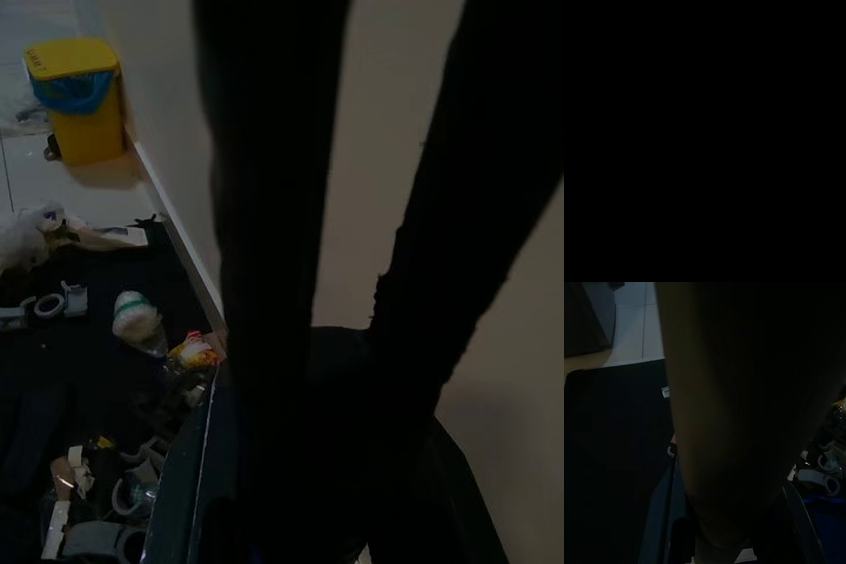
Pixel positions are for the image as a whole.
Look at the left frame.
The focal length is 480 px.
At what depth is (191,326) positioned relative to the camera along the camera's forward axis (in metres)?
0.551

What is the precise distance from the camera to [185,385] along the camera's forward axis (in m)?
0.464

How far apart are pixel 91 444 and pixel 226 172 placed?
0.453 meters

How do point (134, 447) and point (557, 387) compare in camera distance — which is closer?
point (557, 387)

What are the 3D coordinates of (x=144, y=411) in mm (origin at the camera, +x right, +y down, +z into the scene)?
(-130, 123, 451)

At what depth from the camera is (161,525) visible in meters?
0.063

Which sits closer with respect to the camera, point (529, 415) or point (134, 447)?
point (529, 415)

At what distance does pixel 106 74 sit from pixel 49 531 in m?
0.609

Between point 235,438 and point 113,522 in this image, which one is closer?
point 235,438

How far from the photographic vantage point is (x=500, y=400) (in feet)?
0.711

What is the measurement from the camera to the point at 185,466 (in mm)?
71

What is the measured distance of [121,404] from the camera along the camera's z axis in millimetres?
471

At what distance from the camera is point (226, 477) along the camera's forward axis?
68mm

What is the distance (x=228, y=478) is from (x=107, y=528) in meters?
0.387

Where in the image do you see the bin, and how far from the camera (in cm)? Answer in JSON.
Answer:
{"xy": [77, 96], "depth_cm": 69.8}

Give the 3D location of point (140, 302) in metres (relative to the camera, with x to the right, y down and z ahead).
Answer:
(-0.158, 0.023, 0.528)

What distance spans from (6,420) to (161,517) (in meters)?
0.464

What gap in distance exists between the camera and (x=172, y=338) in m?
0.536
